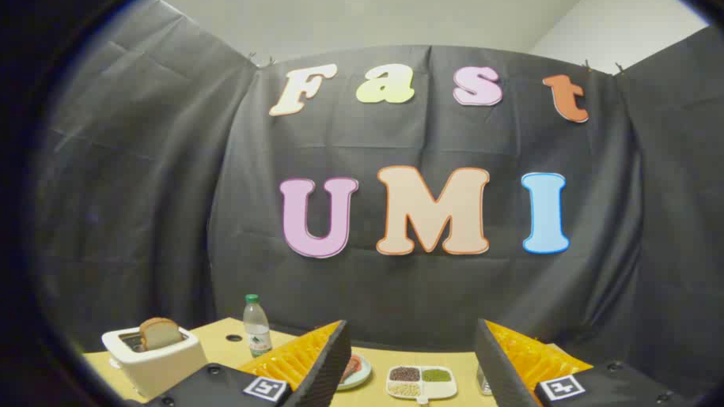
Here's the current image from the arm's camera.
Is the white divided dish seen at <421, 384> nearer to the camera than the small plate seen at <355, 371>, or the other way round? It's the white divided dish.
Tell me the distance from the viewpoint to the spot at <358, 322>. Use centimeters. That's 79.0cm.
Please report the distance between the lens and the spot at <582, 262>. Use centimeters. Looks like 58.5cm.
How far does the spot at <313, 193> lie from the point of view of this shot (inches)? Approximately 35.5in.
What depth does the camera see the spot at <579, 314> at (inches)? Roughly 22.1in.
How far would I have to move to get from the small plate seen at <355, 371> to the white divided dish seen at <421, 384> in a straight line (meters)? Estimated: 0.169m.
